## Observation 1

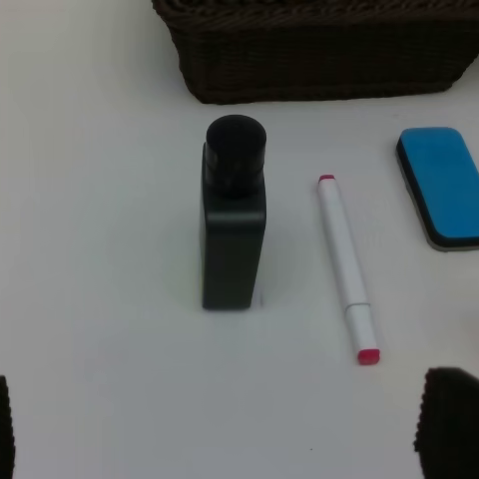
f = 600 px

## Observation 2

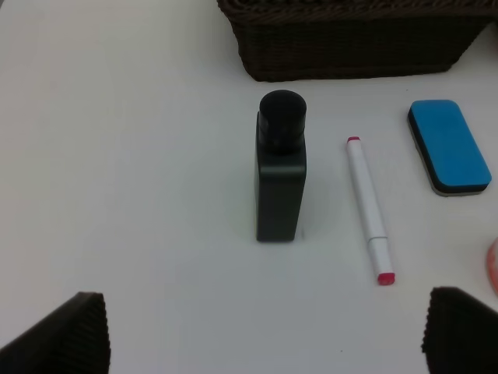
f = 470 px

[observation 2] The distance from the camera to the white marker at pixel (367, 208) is 17 in.
